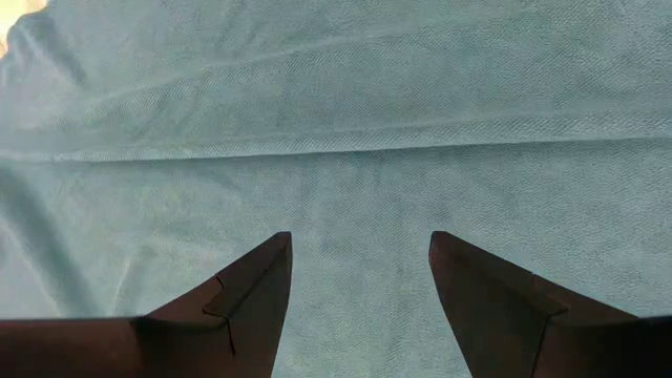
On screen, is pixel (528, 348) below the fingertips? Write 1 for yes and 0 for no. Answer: 1
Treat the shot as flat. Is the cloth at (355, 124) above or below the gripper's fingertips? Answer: above
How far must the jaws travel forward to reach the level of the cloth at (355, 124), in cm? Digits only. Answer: 9.2
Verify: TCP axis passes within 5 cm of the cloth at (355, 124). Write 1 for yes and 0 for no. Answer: 1
